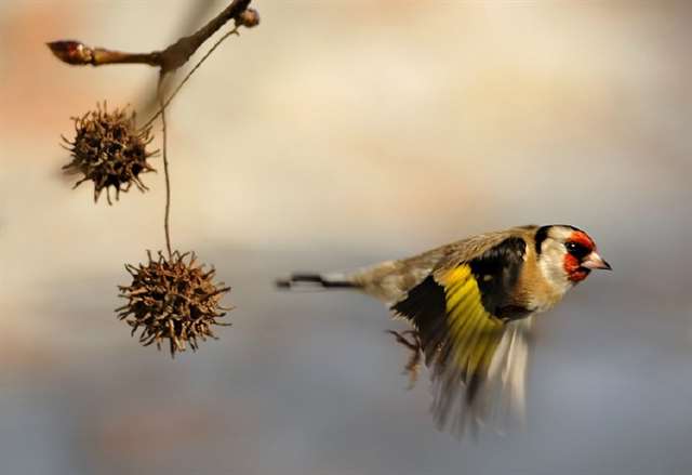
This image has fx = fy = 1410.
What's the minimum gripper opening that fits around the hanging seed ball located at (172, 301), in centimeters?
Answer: Approximately 3.7 centimeters.
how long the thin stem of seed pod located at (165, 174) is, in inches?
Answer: Approximately 2.2 inches.
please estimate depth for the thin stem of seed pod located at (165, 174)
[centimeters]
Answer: Approximately 43.5 centimeters.
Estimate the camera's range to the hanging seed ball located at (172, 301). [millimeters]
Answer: Approximately 467 millimeters.
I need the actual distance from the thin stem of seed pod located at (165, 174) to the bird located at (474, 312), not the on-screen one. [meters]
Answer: Approximately 0.149 meters.
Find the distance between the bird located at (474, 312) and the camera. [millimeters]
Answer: Approximately 530 millimeters.
